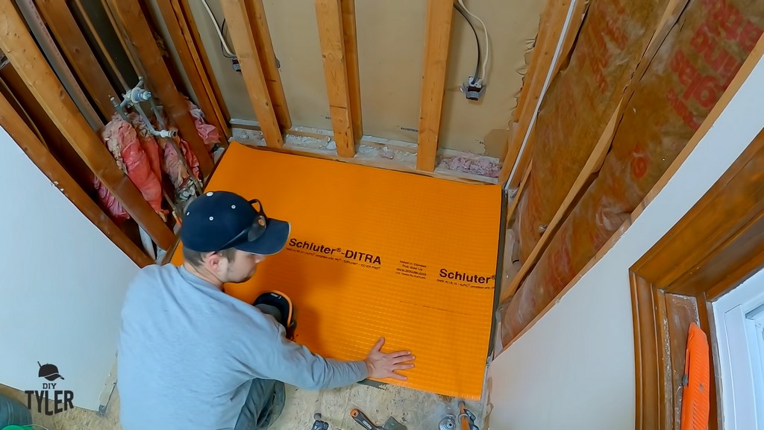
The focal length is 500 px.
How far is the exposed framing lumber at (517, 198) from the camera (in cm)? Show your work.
Opposite edges: (529, 160), (508, 228)
Actual size ≈ 29.4 cm
Size in the image = √((529 − 508)² + (228 − 160)²) = 71 px
Distance = focal length × actual size / size in the image = 500 × 29.4 / 71 = 207.0 cm
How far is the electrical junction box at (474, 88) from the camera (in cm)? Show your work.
Opposite edges: (472, 75), (472, 100)
Actual size ≈ 9.5 cm
Size in the image = 100 − 75 = 25 px
Distance = focal length × actual size / size in the image = 500 × 9.5 / 25 = 190.0 cm
